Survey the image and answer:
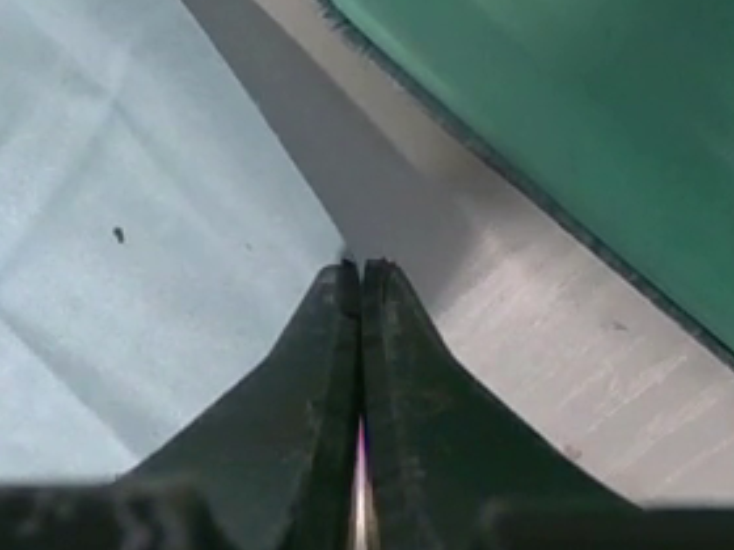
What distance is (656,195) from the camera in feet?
0.506

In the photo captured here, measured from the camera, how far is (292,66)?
167 millimetres

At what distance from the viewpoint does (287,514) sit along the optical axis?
73mm

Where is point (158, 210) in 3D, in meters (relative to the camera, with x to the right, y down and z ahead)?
(-0.034, -0.011, 0.186)

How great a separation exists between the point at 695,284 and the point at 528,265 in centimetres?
2.6

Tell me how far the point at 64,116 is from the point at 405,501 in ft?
0.415

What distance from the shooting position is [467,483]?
3.14 inches

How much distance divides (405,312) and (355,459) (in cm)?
3.0

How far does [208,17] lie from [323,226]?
37mm

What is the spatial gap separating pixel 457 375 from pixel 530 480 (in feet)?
0.080

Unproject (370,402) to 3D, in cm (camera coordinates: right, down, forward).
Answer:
(0.0, 1.1, 10.1)

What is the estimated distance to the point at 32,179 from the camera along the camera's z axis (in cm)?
19.2

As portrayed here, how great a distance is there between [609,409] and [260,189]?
0.064m

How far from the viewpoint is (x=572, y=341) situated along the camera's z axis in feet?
0.565

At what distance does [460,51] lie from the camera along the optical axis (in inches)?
5.90

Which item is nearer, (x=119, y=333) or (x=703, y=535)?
(x=703, y=535)

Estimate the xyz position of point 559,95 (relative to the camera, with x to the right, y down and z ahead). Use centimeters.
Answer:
(2.6, -2.5, 15.3)

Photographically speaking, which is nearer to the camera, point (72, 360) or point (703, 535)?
point (703, 535)

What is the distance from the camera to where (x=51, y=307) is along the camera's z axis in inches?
8.00

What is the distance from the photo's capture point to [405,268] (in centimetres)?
17.6
